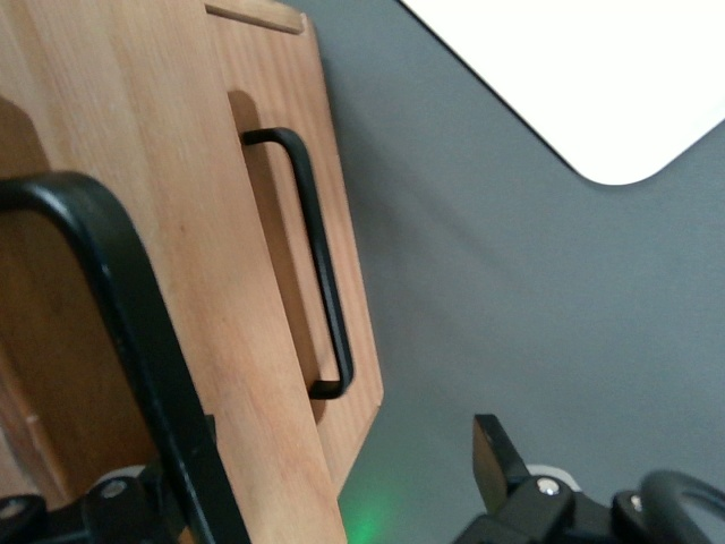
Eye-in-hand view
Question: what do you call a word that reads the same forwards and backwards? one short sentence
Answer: it's called a palindrome.

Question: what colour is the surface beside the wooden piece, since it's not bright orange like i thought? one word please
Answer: grey

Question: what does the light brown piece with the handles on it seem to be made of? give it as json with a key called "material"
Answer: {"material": "wood"}

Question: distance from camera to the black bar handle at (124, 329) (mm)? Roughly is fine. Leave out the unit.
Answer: 96

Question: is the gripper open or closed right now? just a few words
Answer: it looks open

